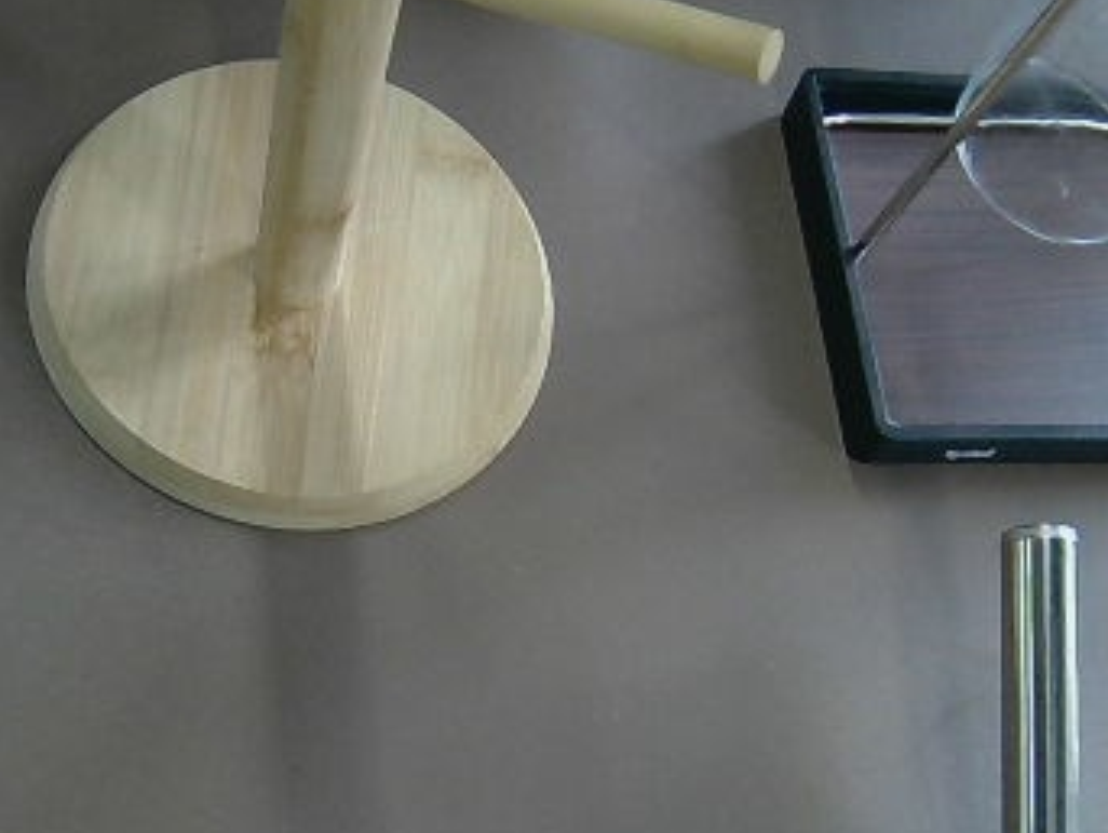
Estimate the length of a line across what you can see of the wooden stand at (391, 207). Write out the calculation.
Real size ≈ 12.7 cm
Endpoints: (198, 71), (550, 320)
Size in pixels = √((550 − 198)² + (320 − 71)²) = 431 px
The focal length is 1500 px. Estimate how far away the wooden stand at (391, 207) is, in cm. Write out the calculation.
Depth = focal length × real size / size in pixels = 1500 × 12.7 / 431 = 44.2 cm
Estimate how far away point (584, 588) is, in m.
0.416
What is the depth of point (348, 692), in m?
0.394
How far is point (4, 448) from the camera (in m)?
0.402
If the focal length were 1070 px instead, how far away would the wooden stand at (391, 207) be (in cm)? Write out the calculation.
Depth = focal length × real size / size in pixels = 1070 × 12.7 / 431 = 31.5 cm
